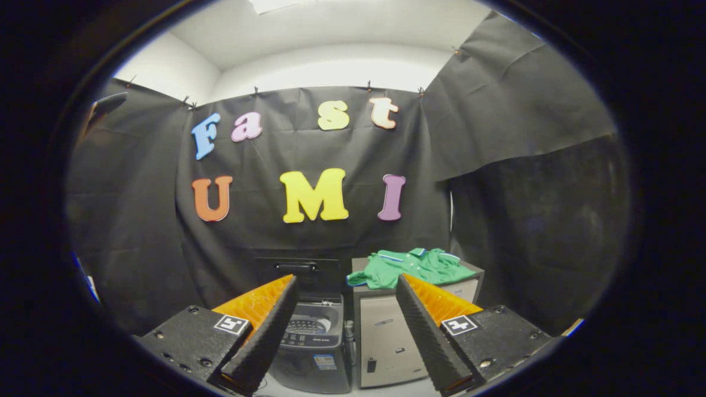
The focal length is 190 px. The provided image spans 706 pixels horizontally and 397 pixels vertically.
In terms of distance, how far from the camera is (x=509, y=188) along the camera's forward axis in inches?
23.25

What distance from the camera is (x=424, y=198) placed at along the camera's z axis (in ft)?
3.642

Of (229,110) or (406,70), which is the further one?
(406,70)

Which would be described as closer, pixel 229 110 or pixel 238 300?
pixel 238 300

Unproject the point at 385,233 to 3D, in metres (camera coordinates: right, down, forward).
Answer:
(0.190, 0.232, 1.094)

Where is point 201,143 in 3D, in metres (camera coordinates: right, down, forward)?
(-0.996, -0.431, 0.904)

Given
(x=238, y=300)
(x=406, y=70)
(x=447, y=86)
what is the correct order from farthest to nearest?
(x=406, y=70)
(x=447, y=86)
(x=238, y=300)

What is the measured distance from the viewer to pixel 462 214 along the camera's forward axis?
0.953 m

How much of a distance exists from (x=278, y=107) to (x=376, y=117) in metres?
0.637

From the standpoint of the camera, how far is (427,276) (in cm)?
46.8

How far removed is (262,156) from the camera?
989 mm

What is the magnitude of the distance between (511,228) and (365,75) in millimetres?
1407

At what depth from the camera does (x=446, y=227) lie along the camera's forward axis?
3.465 ft

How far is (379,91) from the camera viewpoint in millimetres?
1134

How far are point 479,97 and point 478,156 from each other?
1.068ft

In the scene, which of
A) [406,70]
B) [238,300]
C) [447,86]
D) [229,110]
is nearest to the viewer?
[238,300]

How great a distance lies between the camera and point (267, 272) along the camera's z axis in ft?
2.236

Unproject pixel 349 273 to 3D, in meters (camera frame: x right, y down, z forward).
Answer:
(-0.018, 0.506, 1.037)

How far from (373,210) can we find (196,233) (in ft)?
3.866

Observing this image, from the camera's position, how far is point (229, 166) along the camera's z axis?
0.961 metres

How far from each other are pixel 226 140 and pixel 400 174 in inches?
44.09

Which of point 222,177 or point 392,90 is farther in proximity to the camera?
point 392,90

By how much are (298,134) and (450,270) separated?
1.067 m
